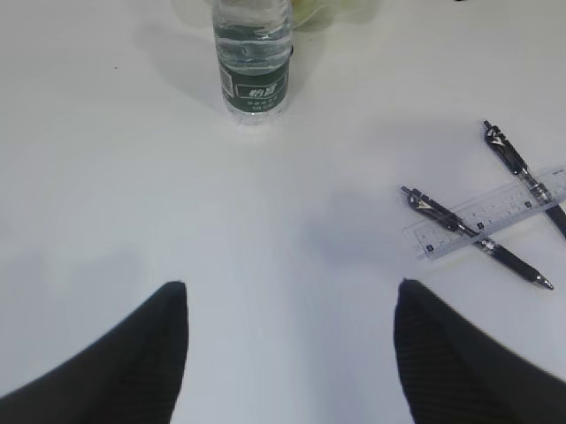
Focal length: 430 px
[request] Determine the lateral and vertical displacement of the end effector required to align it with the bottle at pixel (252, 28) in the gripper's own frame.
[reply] 25 millimeters left, 73 millimeters up
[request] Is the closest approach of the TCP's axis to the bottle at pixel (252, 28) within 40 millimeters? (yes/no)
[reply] no
